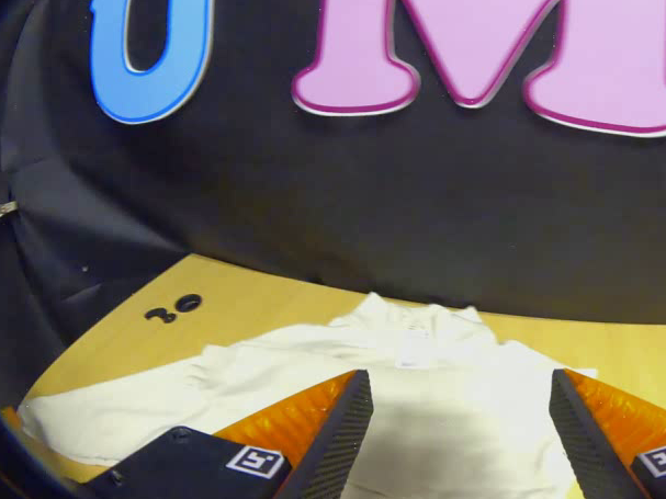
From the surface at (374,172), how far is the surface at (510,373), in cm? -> Approx. 30.6cm.
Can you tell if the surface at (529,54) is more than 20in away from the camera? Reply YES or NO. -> NO.
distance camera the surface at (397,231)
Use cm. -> Approx. 42.4cm.
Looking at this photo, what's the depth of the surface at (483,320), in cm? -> Approx. 46.1cm.
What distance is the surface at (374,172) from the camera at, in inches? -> Approx. 14.6in.
